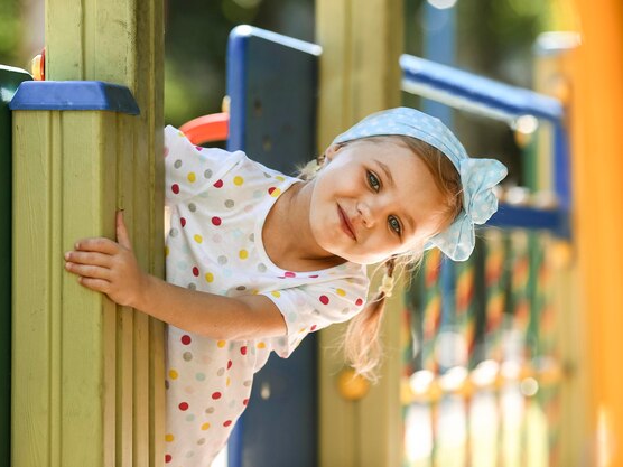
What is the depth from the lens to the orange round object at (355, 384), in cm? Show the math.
Edge pixels: (351, 368), (352, 401)
Physical span across the line of sight ≈ 4.5 cm
Span in pixels = √((352 − 351)² + (401 − 368)²) = 33 px
Focal length ≈ 1870 px
Depth = focal length × physical span ÷ span in pixels = 1870 × 4.5 ÷ 33 = 255.0 cm
